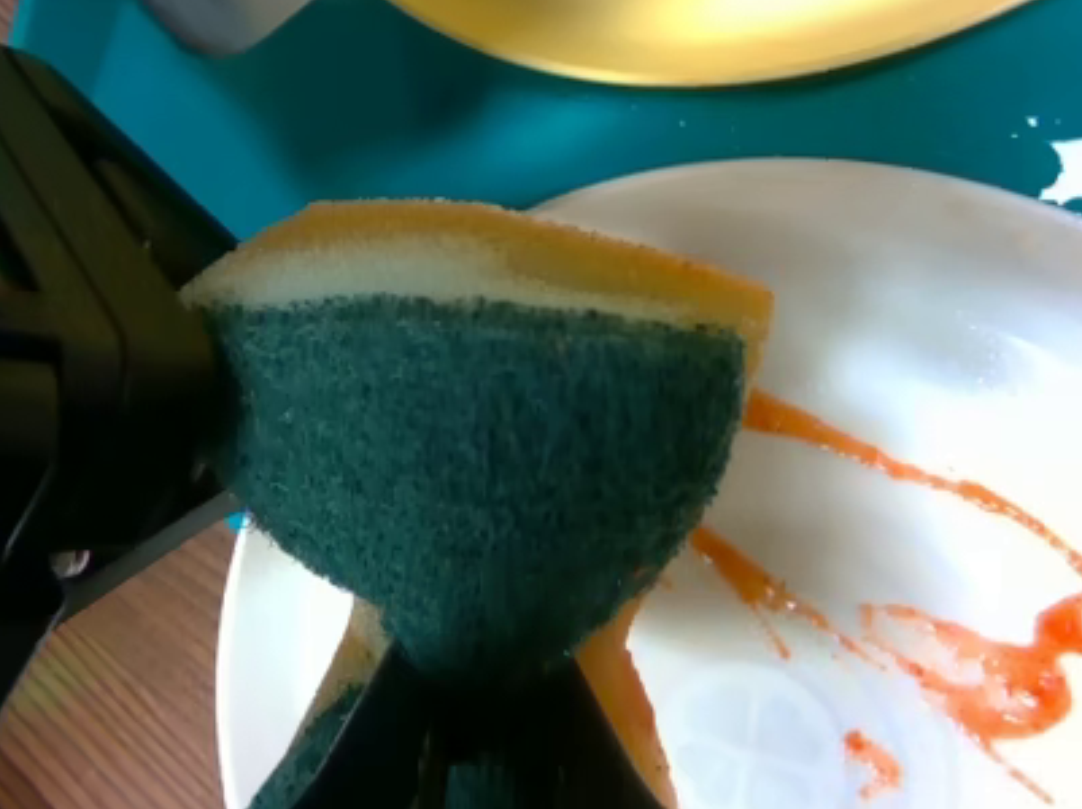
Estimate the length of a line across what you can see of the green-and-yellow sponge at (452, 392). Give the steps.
Actual size ≈ 4.3 cm
Endpoints: (386, 634), (502, 210)
Size in pixels = √((502 - 386)² + (634 - 210)²) = 440 px
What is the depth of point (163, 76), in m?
0.198
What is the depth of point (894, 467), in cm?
13.6
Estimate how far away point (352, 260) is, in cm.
8.2
